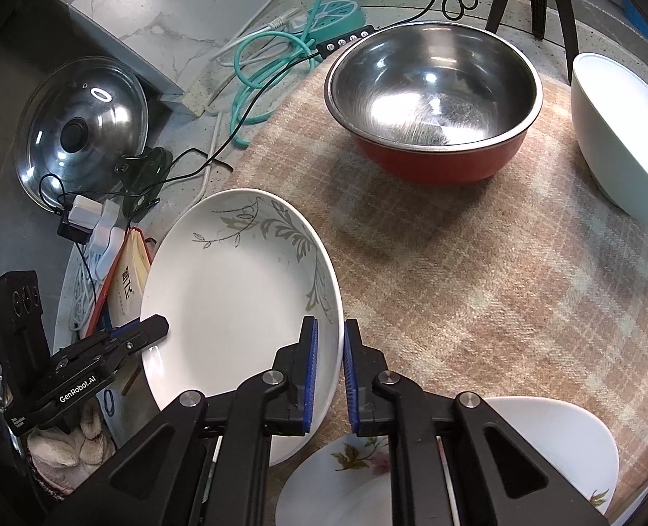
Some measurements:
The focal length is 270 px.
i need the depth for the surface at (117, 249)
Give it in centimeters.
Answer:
33.0 cm from the camera.
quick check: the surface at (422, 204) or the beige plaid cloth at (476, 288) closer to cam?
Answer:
Pretty sure it's the beige plaid cloth at (476, 288).
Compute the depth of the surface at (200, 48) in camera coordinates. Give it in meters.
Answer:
I'd estimate 0.276 m.
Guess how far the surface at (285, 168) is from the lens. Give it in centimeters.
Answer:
It's roughly 18.8 cm from the lens.
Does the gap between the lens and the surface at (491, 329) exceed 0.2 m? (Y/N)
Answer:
N
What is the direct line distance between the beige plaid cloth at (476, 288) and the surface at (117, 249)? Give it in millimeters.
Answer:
approx 457 mm
